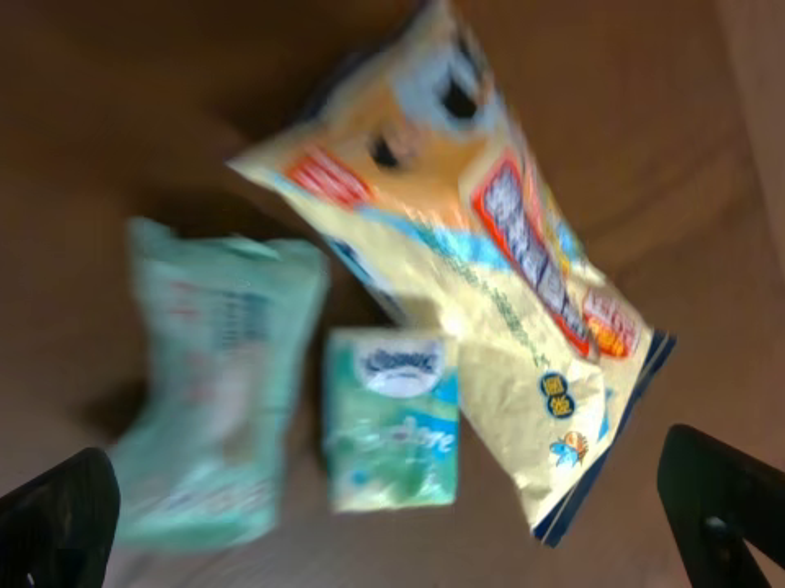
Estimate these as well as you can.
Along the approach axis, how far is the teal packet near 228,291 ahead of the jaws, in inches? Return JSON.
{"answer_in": 4.0}

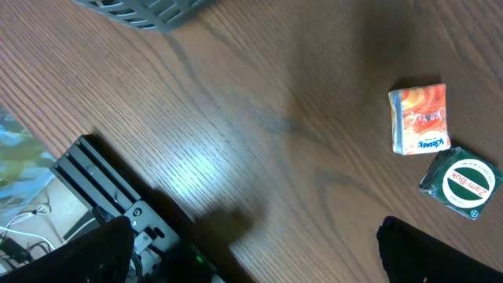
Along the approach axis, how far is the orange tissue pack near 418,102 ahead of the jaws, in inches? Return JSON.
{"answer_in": 7.6}

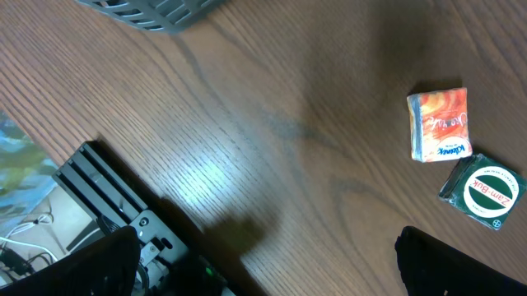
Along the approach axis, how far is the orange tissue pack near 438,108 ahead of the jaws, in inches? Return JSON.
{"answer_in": 7.5}

